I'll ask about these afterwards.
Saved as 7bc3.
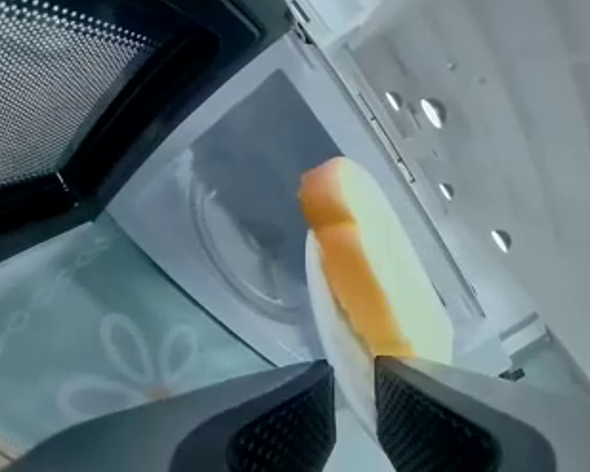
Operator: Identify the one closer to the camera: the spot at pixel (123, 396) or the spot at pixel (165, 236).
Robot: the spot at pixel (123, 396)
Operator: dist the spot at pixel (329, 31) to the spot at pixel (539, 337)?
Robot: around 6.925 m
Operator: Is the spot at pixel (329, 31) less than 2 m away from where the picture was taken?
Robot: nope
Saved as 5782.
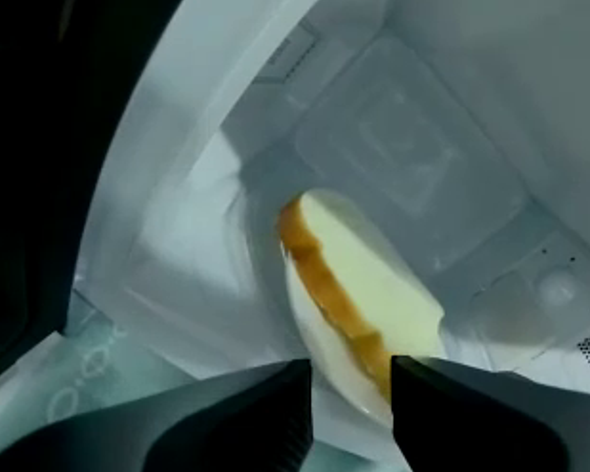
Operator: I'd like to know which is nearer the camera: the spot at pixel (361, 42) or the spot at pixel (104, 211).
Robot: the spot at pixel (104, 211)
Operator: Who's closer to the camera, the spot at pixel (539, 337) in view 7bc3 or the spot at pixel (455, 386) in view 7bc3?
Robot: the spot at pixel (455, 386) in view 7bc3
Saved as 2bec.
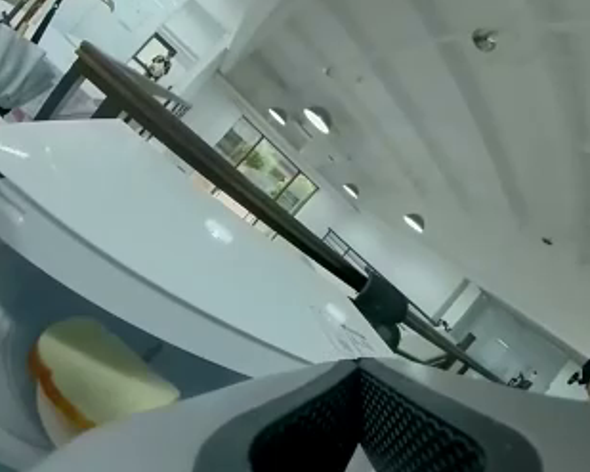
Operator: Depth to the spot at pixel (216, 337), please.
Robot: around 0.160 m
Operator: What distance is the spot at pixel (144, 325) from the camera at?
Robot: around 0.146 m
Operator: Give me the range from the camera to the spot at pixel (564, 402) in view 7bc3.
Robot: around 0.051 m
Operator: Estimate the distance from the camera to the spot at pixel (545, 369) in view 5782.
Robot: around 0.175 m
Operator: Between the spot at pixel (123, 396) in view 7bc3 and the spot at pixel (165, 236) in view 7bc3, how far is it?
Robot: around 0.143 m
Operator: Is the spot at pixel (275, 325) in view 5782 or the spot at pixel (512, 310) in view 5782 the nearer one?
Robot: the spot at pixel (275, 325) in view 5782
